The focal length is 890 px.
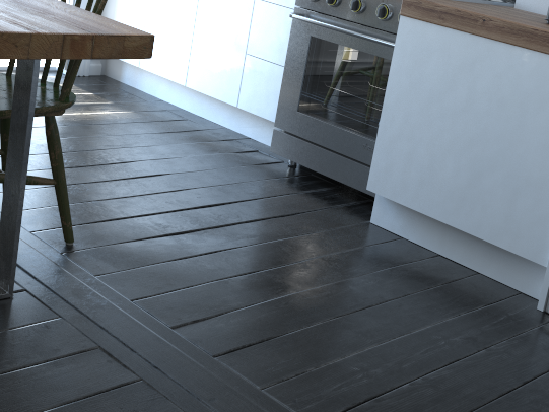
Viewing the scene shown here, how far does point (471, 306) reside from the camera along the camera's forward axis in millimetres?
2802

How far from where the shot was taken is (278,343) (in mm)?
2390

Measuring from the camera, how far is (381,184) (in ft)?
10.8

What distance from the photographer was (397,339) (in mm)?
2509

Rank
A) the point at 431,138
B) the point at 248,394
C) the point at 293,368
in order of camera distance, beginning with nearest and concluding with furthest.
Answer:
the point at 248,394 < the point at 293,368 < the point at 431,138

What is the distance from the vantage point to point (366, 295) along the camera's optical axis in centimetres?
276

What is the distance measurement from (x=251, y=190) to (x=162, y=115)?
1103 millimetres

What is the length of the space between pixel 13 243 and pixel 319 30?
5.71ft

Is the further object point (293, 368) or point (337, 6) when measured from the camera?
point (337, 6)

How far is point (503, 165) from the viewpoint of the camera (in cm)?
290

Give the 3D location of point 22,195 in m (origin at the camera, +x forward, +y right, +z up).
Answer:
(2.33, -0.63, 0.03)

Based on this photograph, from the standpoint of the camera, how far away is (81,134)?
3946 millimetres

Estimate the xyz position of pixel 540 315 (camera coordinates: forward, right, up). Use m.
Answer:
(2.83, 0.85, -0.35)

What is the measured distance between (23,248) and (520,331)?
148 centimetres

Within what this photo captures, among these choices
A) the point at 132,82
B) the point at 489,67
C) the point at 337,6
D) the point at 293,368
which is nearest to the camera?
the point at 293,368

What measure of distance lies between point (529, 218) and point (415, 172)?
18.7 inches

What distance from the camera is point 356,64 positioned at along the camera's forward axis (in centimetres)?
354

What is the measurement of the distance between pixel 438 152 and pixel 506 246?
404mm

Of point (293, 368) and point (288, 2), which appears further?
point (288, 2)

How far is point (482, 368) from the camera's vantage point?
242cm

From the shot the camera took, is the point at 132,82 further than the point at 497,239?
Yes

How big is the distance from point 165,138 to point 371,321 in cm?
181

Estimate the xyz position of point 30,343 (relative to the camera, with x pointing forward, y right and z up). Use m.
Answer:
(2.22, -0.56, -0.32)
